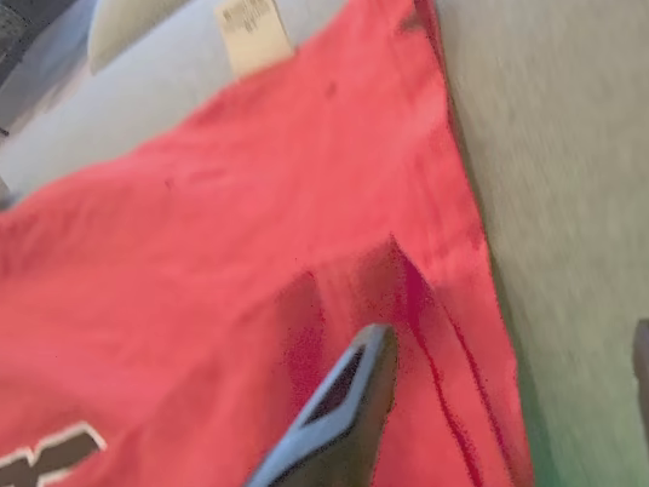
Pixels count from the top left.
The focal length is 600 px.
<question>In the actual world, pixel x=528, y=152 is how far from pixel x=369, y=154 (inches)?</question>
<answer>approx 2.1 in</answer>
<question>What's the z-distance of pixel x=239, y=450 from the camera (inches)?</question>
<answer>Close to 5.7 in.</answer>
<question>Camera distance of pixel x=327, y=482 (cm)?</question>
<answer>Its depth is about 8.2 cm.</answer>
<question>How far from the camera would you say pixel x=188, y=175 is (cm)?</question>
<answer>It's about 26.1 cm away.</answer>
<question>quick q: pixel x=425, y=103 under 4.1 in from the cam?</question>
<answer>no</answer>
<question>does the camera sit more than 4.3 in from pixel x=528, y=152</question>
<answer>yes</answer>
